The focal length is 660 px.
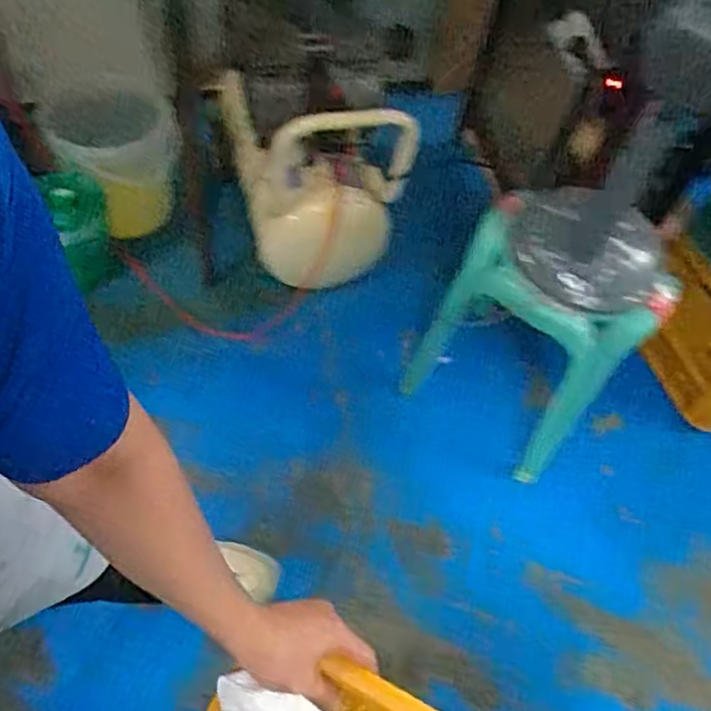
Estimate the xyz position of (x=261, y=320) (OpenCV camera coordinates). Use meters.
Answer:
(-0.200, -0.074, 1.416)

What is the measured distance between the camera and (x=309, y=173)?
1248 millimetres

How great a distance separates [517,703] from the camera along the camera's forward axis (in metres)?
1.104

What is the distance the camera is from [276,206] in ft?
4.351

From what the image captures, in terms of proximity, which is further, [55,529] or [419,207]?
[419,207]

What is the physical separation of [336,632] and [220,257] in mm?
1055

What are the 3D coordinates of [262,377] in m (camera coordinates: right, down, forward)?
(-0.194, 0.045, 1.391)

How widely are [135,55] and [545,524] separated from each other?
1.229 metres

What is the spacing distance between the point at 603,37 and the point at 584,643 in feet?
3.365

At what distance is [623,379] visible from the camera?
4.699ft

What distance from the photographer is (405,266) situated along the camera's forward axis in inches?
56.06

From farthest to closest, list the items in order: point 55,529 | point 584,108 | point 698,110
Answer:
point 584,108
point 698,110
point 55,529

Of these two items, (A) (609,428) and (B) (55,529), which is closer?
(B) (55,529)

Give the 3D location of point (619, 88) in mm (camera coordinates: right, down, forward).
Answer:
(483, -488, 1217)

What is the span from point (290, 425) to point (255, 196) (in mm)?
477

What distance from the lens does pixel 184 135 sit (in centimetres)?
139.5

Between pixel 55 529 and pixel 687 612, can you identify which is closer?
pixel 55 529

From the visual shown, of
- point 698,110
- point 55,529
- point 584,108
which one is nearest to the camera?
point 55,529

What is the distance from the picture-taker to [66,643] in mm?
1060

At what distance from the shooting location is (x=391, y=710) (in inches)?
20.86

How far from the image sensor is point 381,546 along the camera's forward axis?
4.074ft

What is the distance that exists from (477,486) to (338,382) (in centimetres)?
36.0

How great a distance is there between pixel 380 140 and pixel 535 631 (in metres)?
0.912
